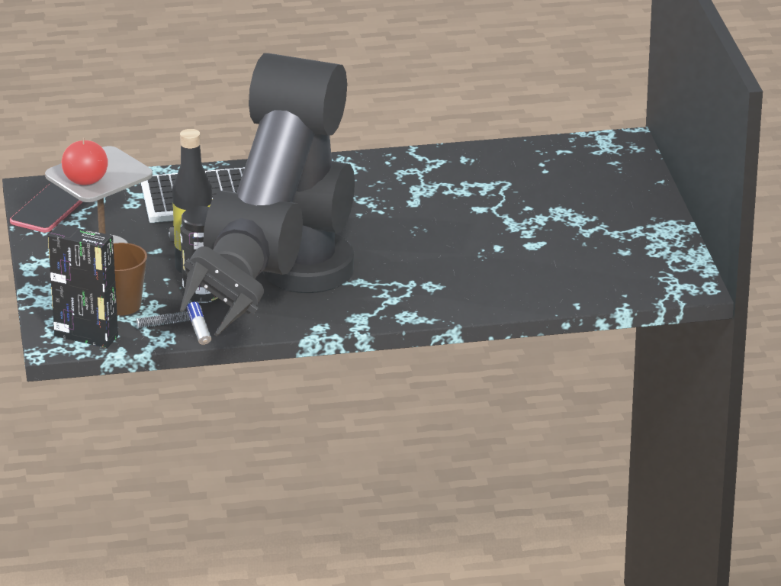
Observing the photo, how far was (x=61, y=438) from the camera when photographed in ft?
20.300

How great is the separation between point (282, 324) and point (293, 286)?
0.091 m

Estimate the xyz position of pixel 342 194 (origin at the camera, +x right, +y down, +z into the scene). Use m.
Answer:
(-0.072, -0.148, 4.799)

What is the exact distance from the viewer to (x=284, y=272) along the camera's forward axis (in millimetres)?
4663

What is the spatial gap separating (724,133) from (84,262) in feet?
3.202

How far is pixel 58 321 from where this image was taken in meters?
4.713

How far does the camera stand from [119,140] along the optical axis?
23.638ft

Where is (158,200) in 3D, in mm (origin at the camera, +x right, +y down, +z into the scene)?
(-367, -147, 5041)

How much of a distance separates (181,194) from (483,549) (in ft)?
4.357

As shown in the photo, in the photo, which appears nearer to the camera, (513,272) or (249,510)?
(513,272)

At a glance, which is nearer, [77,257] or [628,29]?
[77,257]

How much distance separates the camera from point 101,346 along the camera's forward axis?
470.6 cm

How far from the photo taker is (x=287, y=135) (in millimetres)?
4653

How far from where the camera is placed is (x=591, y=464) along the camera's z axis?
6113 millimetres

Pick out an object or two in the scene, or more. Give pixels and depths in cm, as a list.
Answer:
- phone (46, 209): 503.4 cm
- battery (198, 323): 443.6 cm

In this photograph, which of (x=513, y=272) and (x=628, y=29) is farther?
(x=628, y=29)

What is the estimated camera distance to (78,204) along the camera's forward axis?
505.5cm

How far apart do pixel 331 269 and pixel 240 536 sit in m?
1.204
